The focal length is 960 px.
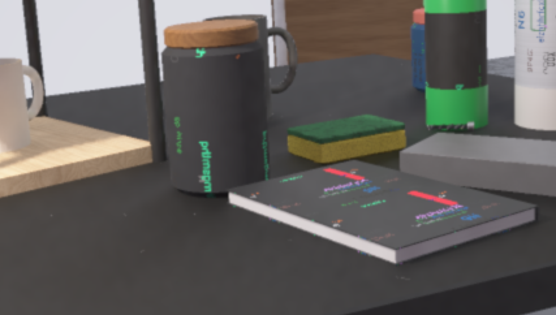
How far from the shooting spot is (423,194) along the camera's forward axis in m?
0.703

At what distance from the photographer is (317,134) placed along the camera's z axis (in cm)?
85.7

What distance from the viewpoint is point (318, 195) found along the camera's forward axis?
0.713m

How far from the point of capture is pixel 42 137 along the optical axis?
0.953 meters

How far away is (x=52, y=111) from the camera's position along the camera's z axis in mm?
1188

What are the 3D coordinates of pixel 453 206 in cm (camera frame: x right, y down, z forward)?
(12.1, 3.3, 67.2)

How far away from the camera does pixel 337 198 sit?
704 mm

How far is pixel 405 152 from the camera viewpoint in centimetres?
77.8

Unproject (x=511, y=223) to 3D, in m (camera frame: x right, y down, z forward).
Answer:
(0.155, 0.044, 0.654)

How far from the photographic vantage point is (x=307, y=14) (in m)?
2.431

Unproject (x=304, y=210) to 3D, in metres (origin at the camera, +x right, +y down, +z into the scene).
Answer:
(0.018, 0.037, 0.679)

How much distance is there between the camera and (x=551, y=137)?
2.977 ft
